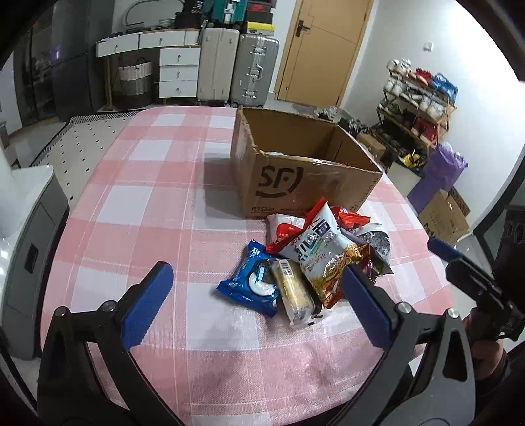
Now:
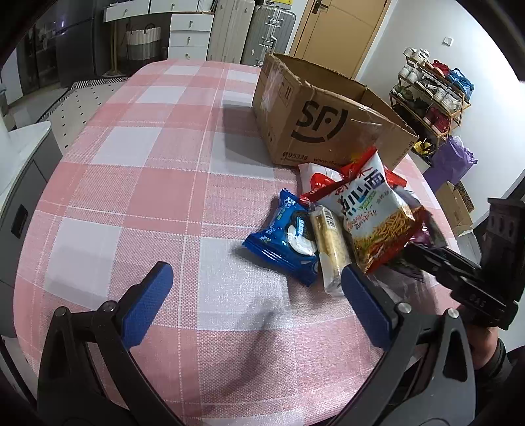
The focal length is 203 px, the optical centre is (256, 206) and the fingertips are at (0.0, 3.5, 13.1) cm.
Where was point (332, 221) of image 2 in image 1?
[289, 267]
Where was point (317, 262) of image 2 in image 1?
[274, 300]
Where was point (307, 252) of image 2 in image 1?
[265, 293]
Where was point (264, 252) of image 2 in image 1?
[233, 294]
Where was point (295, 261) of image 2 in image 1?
[258, 301]
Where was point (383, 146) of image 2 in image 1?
[345, 188]
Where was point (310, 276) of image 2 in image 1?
[271, 310]
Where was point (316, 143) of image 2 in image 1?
[279, 197]
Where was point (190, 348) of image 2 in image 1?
[182, 363]
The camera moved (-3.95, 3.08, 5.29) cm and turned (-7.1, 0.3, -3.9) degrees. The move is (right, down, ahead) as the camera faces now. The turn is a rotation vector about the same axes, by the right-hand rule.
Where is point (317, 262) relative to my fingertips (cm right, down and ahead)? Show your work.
Same point in image 1: (274, 300)
Lens distortion: small
Corrected for the turn = (274, 300) rotated by (7.1, -0.3, 3.9) degrees = (267, 272)
Shift in x = 267 - 317 = -50 px
Pixels from centre = 267 - 256 = 11 px
Depth = (focal length × move right - pixels from centre × move ahead) / shift = (203 × (-3.95) - 11 × 5.29) / (-50) = (-801.85 - 58.19) / (-50) = -860.04 / (-50) = 17.2 cm
Right of the camera ≈ 5.4 cm
Down from the camera ≈ 5.0 cm
From the fingertips = (right, down, depth) - fingertips = (5.4, 5.0, 17.2) - (0.0, 3.5, 13.1) = (5.4, 1.5, 4.1) cm
Between the fingers? no
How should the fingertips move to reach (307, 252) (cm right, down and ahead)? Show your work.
Same point in image 1: (265, 293)
Lens distortion: small
Corrected for the turn = (265, 293) rotated by (7.1, -0.3, 3.9) degrees = (259, 265)
Shift in x = 259 - 307 = -48 px
Pixels from centre = 259 - 256 = 3 px
Depth = (focal length × move right - pixels from centre × move ahead) / shift = (203 × (-3.95) - 3 × 5.29) / (-48) = (-801.85 - 15.87) / (-48) = -817.72 / (-48) = 17.0 cm
Right of the camera ≈ 4.4 cm
Down from the camera ≈ 4.0 cm
From the fingertips = (right, down, depth) - fingertips = (4.4, 4.0, 17.0) - (0.0, 3.5, 13.1) = (4.4, 0.5, 3.9) cm
Between the fingers? no
